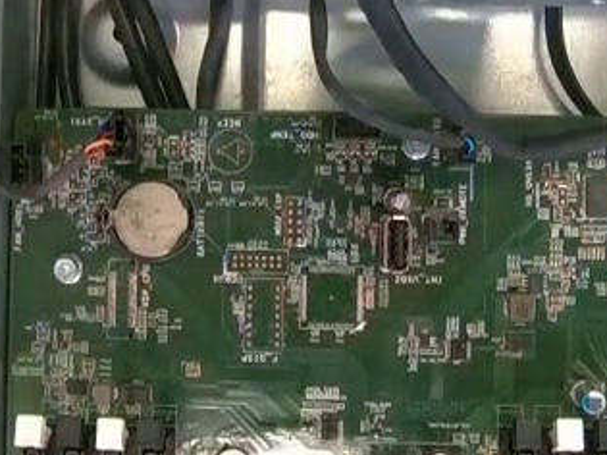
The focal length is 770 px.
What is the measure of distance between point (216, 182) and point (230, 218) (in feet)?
0.04

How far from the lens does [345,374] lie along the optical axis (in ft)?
0.68

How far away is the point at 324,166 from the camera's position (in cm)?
20.8

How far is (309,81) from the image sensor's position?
22.2cm

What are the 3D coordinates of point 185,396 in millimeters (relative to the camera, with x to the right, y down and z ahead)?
(-32, 46, 209)

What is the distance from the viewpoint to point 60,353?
0.21m

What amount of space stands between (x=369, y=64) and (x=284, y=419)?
103 millimetres

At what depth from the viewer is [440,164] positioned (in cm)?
20.7

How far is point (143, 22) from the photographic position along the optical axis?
21.8cm

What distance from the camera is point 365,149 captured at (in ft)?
0.68

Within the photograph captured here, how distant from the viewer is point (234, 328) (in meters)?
0.21

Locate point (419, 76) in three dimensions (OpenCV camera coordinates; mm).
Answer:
(24, -31, 155)

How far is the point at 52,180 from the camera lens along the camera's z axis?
195 millimetres

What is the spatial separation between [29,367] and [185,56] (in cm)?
9.8

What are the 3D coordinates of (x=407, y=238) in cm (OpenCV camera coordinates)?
(2.7, 0.3, 19.7)

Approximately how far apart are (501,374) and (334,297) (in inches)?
1.96

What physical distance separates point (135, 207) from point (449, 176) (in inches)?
3.33

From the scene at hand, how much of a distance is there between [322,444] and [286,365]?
2.3 centimetres
